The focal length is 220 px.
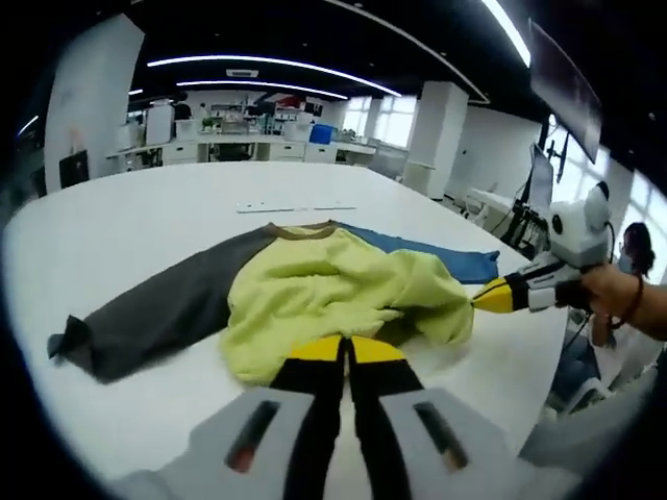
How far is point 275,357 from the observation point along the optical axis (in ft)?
0.58

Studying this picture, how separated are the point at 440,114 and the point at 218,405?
489.5cm

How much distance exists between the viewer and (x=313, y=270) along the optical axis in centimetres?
29.4

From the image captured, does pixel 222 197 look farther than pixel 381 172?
No

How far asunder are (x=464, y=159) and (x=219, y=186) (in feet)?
17.65

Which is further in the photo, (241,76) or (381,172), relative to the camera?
(241,76)

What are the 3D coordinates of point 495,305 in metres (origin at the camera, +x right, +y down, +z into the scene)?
(0.161, 0.065, 0.186)

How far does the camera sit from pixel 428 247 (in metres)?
0.45

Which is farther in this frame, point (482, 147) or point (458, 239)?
point (482, 147)

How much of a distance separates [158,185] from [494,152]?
17.798 ft

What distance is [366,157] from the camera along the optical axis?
3.32 m

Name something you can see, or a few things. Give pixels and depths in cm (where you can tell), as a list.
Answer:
- white table [136,219]
- garment [334,302]: 24.3 cm
- dark grey sleeve [156,313]
- thin pale strip [294,206]: 50.9 cm
- blue sleeve [466,265]: 40.3 cm

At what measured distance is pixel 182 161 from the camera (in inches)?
64.26

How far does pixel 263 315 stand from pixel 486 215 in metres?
2.56

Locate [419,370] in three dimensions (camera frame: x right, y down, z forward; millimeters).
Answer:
(78, 130, 190)

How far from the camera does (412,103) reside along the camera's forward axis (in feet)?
16.11

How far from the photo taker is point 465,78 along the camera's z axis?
2.76 meters

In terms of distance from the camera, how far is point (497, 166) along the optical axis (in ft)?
12.24
